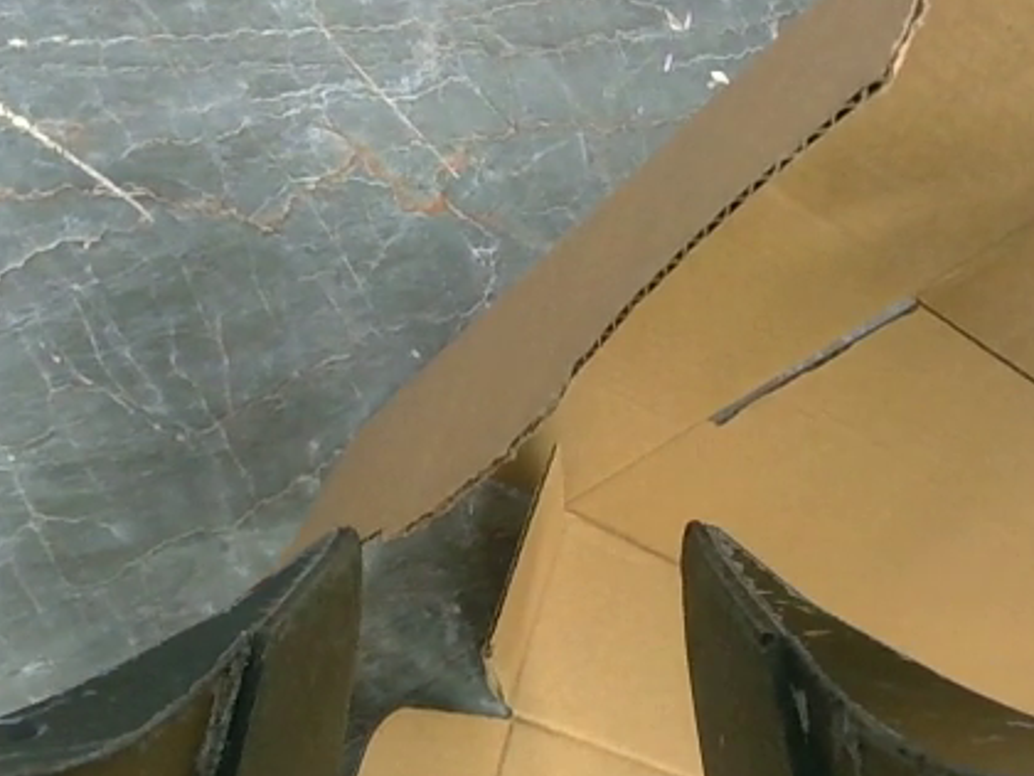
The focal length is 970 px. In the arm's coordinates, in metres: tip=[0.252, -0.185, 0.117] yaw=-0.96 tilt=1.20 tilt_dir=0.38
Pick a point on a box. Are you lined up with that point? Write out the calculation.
Box: at (941, 319)
Where the gripper would land if lowered vertically: (309, 603)
Offset right in the picture: about 0.091 m
Offset up in the picture: about 0.051 m
Picture right, in the arm's axes = (cos(yaw), sin(yaw)) = (cos(-0.96), sin(-0.96)) = (0.574, -0.819)
Picture up, in the arm's axes = (-sin(yaw), cos(yaw)) = (0.819, 0.574)
Move = offset right * picture right + offset up * picture up = 0.091 * (0.574, -0.819) + 0.051 * (0.819, 0.574) = (0.094, -0.045) m
Target = tip + move = (0.252, -0.185) + (0.094, -0.045) = (0.346, -0.230) m
Distance to move = sqrt(0.094^2 + (-0.045)^2) = 0.104 m
Lined up (within 0.02 m)? 0.104 >= 0.02, so no
